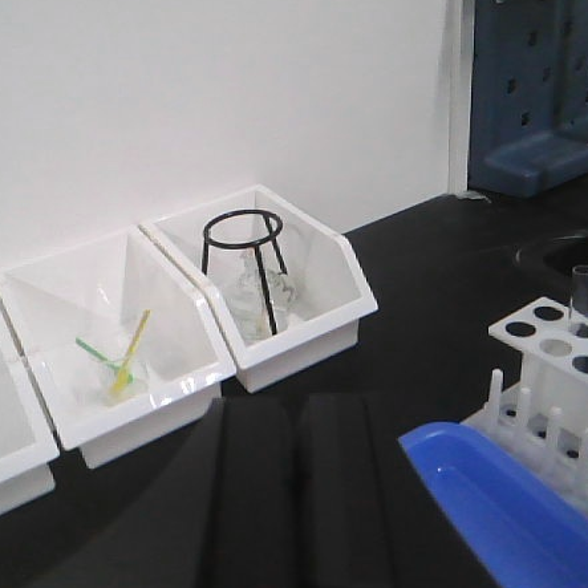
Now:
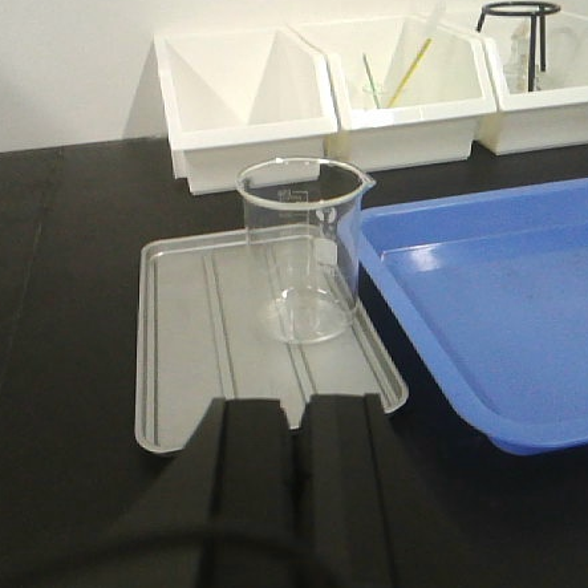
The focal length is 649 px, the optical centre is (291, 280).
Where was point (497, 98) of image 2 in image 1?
[234, 357]
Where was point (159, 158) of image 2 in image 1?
out of view
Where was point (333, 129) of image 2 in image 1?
[53, 455]
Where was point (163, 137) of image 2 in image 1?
out of view
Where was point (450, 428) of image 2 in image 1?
out of view
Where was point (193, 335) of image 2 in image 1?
out of view
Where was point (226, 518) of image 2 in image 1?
on the gripper
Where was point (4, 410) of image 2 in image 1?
out of view
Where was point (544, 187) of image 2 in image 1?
hidden
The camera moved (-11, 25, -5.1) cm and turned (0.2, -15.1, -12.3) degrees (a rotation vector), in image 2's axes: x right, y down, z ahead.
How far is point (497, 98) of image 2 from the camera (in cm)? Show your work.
Match in image 1: (234, 357)
Lens distortion: small
Corrected for the turn = (234, 357) rotated by (-0.2, 15.1, 12.3) degrees = (389, 364)
Shift in y = 364 - 98 = 266 px
Pixels from centre = 364 - 280 = 84 px
Depth = (focal length × move down - pixels from centre × move ahead) / shift = (649 × 25 - 84 × (-5.1)) / 266 = (16225 - (-428.4)) / 266 = 16653.4 / 266 = 62.6 cm
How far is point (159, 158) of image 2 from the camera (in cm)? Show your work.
Match in image 1: out of view, so can't triangulate
Depth ≈ 71.9 cm
